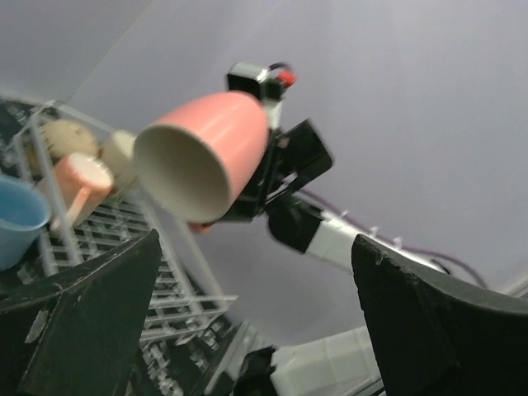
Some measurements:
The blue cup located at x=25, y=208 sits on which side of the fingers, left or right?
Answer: Left!
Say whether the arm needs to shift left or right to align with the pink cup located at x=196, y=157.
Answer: For the pink cup located at x=196, y=157, it's left.
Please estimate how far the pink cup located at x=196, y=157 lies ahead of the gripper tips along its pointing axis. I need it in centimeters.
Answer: Around 10.3 cm to go.
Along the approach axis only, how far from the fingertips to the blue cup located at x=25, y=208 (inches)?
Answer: 7.8 in in the pointing direction.
